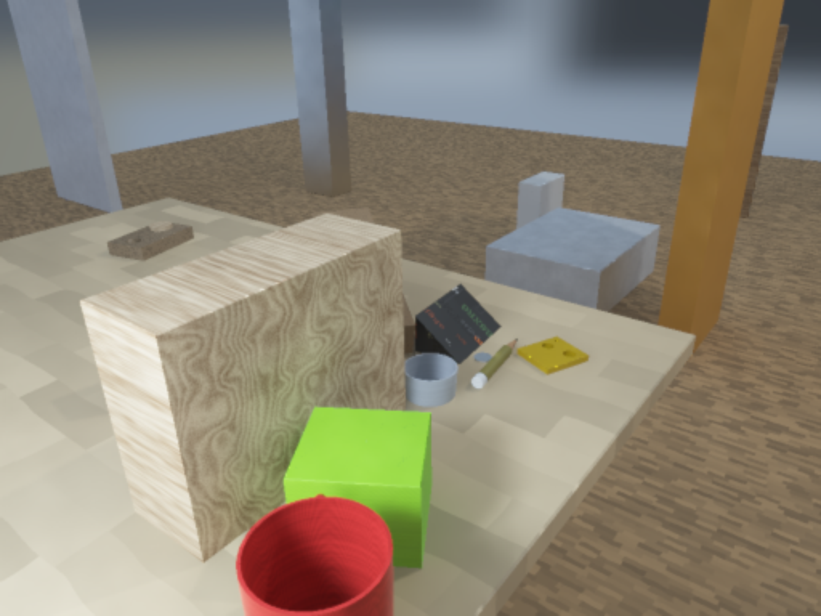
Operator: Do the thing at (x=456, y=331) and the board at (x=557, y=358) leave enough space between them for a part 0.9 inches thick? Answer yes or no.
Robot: Yes.
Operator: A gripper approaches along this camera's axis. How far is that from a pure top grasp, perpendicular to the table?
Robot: Approximately 65°.
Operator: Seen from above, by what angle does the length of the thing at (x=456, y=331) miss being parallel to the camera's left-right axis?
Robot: Approximately 57°.
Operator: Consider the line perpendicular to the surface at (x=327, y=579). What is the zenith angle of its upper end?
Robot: Approximately 85°.
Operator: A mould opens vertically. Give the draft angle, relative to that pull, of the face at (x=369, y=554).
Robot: Approximately 1°.
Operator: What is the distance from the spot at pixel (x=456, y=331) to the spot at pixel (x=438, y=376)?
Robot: Approximately 3.4 inches.
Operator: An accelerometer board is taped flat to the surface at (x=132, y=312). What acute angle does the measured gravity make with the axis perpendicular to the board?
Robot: Approximately 0°.
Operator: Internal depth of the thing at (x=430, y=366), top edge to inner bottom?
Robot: Approximately 1.2 inches.
